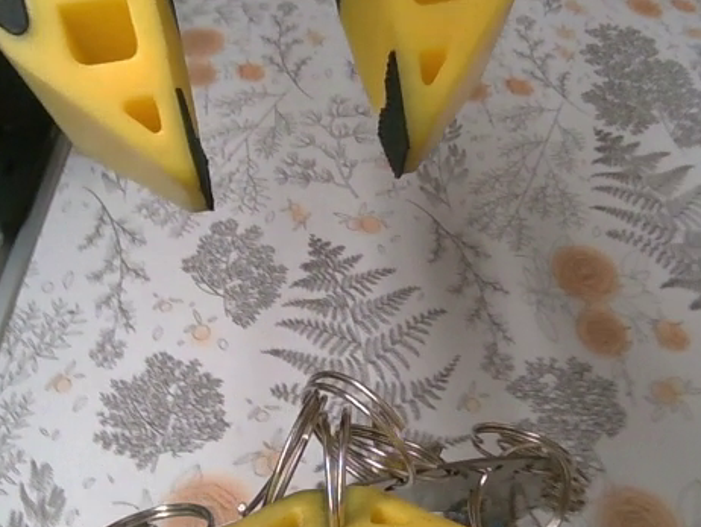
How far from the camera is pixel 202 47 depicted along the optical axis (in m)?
0.461

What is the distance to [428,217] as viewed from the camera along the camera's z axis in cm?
37.1

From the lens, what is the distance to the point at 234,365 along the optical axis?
0.298 m

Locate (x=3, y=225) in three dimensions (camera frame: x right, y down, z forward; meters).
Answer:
(-0.199, -0.022, 0.331)

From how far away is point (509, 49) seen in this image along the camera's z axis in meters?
0.492

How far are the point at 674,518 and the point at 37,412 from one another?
303 millimetres

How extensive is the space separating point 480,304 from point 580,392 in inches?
2.73

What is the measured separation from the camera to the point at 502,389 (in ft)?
0.995

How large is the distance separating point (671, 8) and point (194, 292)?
1.652 feet

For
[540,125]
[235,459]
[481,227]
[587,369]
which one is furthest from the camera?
[540,125]

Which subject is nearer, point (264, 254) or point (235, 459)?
point (235, 459)

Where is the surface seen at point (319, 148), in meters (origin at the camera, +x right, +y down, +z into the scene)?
(-0.021, -0.077, 0.402)

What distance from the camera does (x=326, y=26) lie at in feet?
1.611

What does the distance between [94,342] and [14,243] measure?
8.9 centimetres

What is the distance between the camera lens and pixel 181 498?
25.5cm

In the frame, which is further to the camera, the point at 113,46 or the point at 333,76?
the point at 333,76

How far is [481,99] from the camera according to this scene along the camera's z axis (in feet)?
1.473
